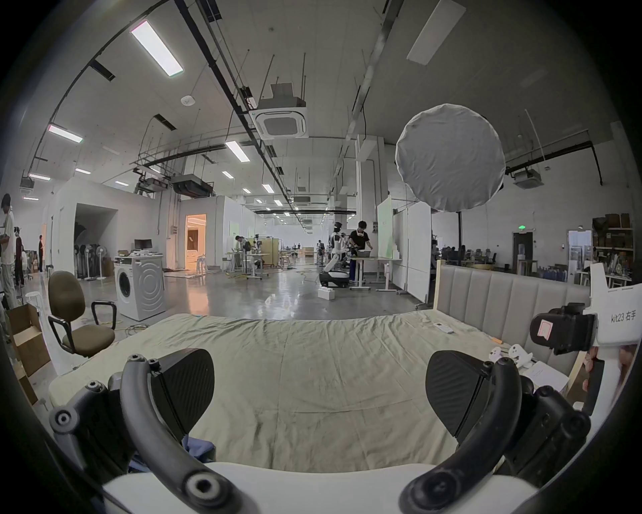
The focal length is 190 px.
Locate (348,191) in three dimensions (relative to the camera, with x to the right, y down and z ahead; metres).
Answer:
(1.128, -2.782, 7.599)

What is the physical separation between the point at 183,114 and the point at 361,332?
23.712ft

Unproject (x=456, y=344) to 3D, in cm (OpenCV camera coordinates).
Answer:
(67.4, 43.5, 73.2)

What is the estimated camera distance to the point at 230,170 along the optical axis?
7018mm

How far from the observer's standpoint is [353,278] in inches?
196.54

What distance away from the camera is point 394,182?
6.53m

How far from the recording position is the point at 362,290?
416.5 cm

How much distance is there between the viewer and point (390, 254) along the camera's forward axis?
158.35 inches

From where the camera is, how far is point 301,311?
9.289 ft

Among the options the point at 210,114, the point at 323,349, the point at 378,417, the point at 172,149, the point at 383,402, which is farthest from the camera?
the point at 172,149

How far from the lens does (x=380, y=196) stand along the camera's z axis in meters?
6.15

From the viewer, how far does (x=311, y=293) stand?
12.985 feet

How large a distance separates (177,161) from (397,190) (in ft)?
28.77

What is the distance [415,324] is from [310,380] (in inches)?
30.92

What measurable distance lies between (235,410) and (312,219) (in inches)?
306.65

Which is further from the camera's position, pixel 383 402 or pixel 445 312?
pixel 445 312

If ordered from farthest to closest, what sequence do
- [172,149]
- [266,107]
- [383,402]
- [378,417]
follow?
[172,149] → [266,107] → [383,402] → [378,417]

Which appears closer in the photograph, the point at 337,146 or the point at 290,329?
the point at 290,329

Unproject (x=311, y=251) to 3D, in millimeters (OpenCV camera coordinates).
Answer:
(-406, -257, 7645)

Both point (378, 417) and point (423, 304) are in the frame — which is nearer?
point (378, 417)

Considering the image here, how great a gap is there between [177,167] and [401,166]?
26.723 ft

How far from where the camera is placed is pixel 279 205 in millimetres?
7808

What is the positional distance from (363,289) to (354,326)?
324.5 cm
